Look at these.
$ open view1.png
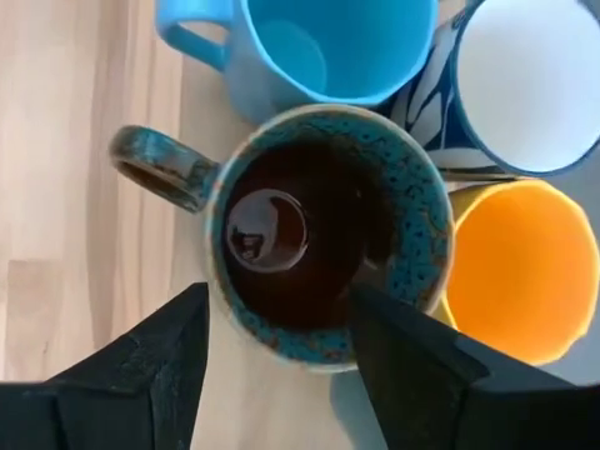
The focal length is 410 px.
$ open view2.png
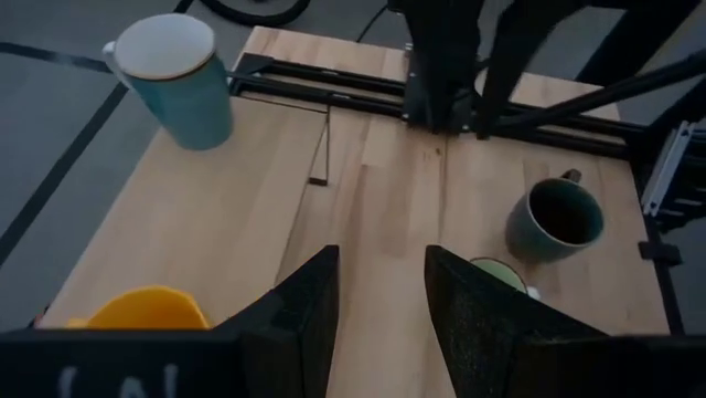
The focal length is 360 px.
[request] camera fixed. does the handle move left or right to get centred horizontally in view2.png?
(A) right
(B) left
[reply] A
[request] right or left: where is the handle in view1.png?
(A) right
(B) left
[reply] B
